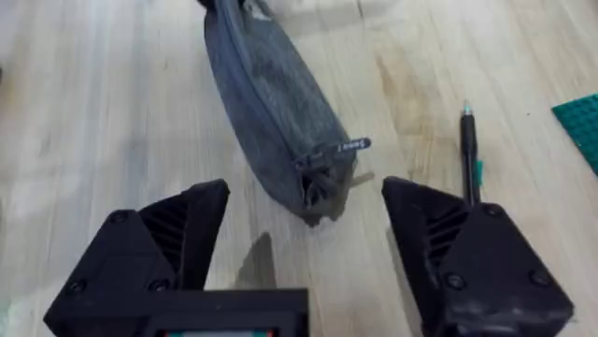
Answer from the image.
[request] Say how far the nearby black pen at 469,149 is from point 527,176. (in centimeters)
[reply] 4.8 centimeters
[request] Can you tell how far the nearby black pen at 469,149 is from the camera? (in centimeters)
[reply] 27.6 centimeters
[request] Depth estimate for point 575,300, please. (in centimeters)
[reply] 23.3 centimeters
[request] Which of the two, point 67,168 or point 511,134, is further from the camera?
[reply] Point 67,168
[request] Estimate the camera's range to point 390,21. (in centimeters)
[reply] 34.3 centimeters
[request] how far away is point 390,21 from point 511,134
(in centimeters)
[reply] 15.8 centimeters
